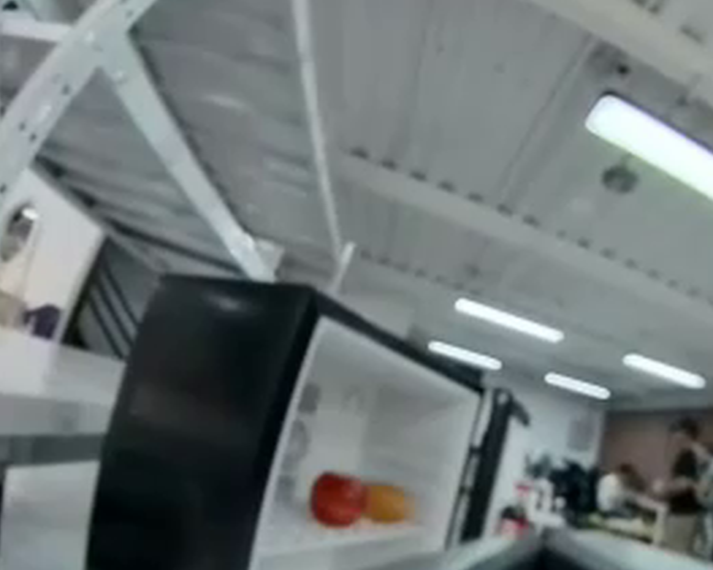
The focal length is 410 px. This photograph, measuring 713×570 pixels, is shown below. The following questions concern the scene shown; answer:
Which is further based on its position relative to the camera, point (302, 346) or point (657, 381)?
point (657, 381)

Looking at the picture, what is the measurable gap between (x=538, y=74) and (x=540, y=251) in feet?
5.055

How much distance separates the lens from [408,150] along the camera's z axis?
2895mm

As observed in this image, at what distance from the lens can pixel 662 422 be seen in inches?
159.88

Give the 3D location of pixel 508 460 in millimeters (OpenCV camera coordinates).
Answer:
(248, 310, 644)

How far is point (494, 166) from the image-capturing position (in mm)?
2620

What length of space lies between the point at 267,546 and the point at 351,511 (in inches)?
6.72

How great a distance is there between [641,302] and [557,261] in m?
0.985

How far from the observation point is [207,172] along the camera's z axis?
5.994 feet

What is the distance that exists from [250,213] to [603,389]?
439.4 centimetres

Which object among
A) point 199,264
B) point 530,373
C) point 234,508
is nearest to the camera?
point 234,508

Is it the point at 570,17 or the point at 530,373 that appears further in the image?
the point at 530,373

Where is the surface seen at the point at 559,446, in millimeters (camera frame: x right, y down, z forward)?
(2389, 2023, 4359)

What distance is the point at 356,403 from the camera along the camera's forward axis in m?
0.738

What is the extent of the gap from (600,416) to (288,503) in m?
5.141

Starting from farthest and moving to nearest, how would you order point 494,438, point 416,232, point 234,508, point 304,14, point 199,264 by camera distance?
point 416,232 > point 199,264 > point 304,14 > point 494,438 > point 234,508

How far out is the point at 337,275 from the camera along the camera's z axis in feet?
7.706

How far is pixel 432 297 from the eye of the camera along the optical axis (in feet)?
15.543

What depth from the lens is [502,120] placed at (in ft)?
7.275

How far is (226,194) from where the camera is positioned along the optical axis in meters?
1.964

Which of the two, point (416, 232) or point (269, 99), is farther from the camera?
point (416, 232)

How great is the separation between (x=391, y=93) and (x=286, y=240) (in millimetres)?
1073

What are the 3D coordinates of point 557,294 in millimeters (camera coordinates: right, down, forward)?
(2003, 67, 3834)
